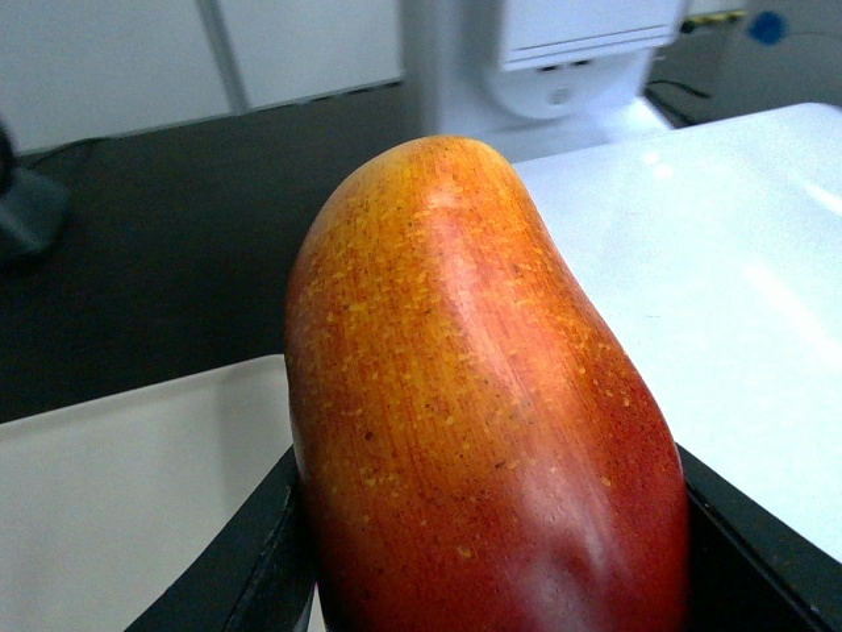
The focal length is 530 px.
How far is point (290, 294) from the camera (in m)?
0.088
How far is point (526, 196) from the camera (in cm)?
9.8
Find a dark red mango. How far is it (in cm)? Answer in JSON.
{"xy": [474, 421], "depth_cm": 6.6}
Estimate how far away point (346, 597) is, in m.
0.069
